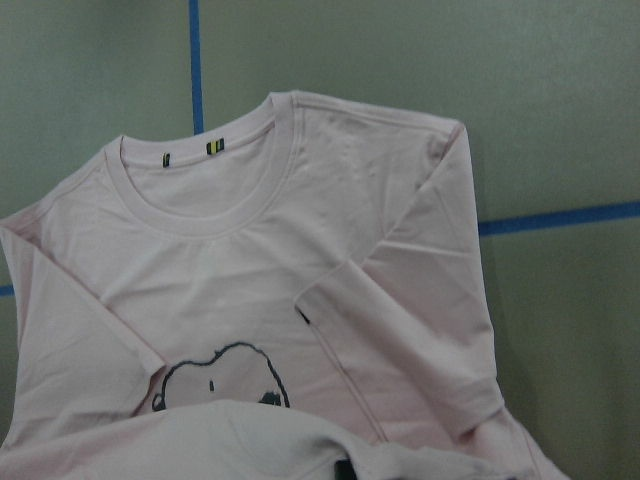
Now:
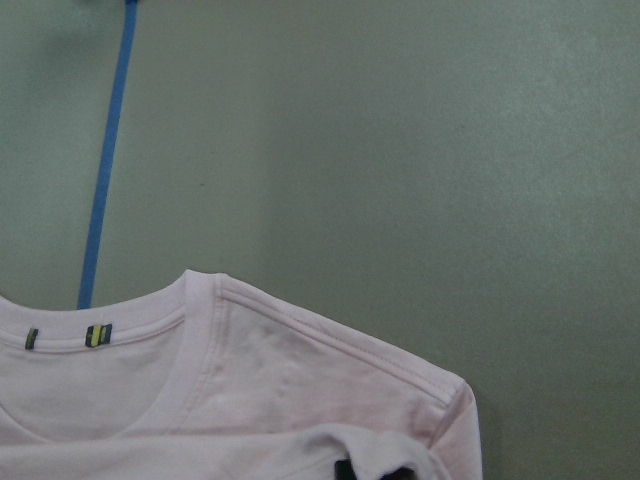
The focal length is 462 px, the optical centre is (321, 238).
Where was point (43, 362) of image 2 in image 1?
[178, 173]
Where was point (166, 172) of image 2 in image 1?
[241, 33]
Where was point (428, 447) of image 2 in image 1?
[439, 161]
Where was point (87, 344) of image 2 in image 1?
[208, 154]
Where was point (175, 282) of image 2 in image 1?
[264, 102]
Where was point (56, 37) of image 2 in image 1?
out of view
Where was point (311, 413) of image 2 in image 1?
[366, 160]
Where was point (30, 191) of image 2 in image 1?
[139, 65]
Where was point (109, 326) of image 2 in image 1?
[221, 140]
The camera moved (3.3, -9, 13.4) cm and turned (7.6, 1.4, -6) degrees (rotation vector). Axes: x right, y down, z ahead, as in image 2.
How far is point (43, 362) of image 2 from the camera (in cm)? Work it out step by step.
In image 1: (178, 173)
Lens distortion: small
Corrected for the turn = (178, 173) rotated by (-7.6, -1.4, 6) degrees = (172, 219)
Disparity in y = 219 − 362 = -143 px
Pixels from centre = 219 − 238 = -19 px
Depth = (focal length × move down − pixels from centre × move ahead) / disparity = (462 × (-9) − (-19) × 13.4) / (-143) = (-4158 − (-254.6)) / (-143) = -3903.4 / (-143) = 27.3 cm
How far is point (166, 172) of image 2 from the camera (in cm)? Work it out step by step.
In image 1: (241, 33)
Lens distortion: small
Corrected for the turn = (241, 33) rotated by (-7.6, -1.4, 6) degrees = (251, 95)
Disparity in x = 251 − 166 = 85 px
Pixels from centre = 251 − 321 = -70 px
Depth = (focal length × move right − pixels from centre × move ahead) / disparity = (462 × 3.3 − (-70) × 13.4) / 85 = (1524.6 − (-938)) / 85 = 2462.6 / 85 = 29.0 cm
